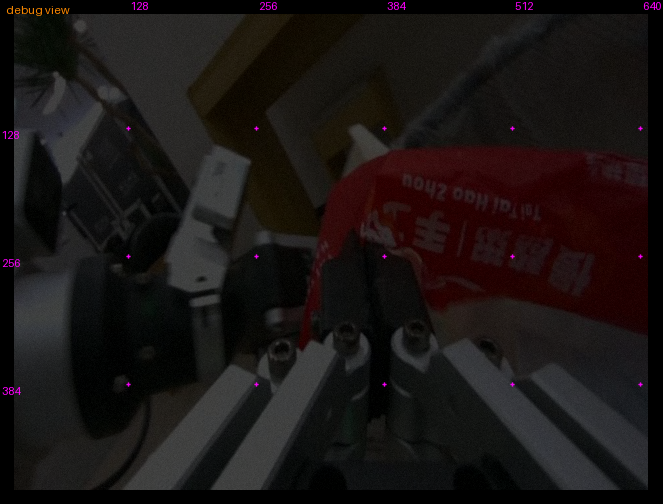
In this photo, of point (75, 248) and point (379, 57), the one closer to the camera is point (379, 57).
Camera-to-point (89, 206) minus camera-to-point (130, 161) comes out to 0.5 meters.
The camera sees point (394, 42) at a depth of 1.4 meters.
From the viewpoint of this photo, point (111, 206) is 3.2 meters away.
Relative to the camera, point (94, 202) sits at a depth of 3.3 meters.
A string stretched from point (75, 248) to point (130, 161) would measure 1.0 meters.
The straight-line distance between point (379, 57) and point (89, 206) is 3.4 meters.
